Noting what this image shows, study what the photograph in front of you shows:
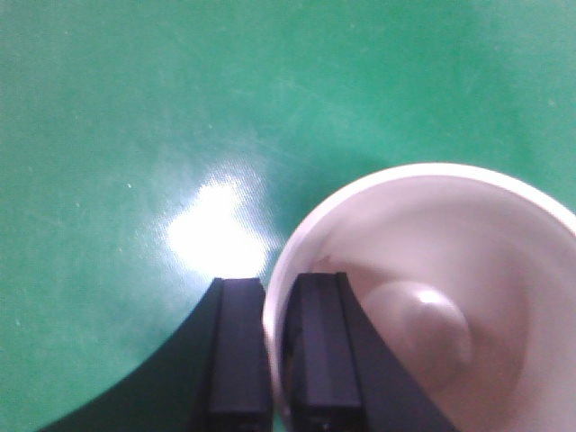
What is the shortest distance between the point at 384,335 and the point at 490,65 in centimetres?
13.4

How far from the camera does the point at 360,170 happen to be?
0.207 m

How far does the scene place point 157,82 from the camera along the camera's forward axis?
0.716 feet

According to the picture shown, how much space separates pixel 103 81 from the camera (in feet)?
0.721

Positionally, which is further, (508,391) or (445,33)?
(445,33)

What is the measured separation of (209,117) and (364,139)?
0.075 meters

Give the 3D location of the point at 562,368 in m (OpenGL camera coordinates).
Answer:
(0.074, -0.045, -0.117)

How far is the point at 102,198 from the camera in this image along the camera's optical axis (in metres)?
0.214

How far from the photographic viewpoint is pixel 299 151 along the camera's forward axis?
209 millimetres

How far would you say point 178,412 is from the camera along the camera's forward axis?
0.214 feet

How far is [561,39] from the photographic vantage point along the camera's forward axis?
0.208 meters

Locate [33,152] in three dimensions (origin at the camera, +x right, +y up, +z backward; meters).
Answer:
(-0.119, 0.021, -0.217)

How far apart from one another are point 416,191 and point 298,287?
0.043m

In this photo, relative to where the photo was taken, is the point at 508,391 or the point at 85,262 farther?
the point at 85,262

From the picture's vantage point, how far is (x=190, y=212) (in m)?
0.209

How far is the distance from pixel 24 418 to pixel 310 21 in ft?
0.751

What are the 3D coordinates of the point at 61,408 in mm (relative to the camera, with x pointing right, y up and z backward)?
(-99, -97, -204)

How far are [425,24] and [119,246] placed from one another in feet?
0.587

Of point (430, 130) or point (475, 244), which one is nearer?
point (475, 244)

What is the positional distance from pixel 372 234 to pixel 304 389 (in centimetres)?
7.8

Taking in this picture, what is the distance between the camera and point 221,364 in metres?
0.082
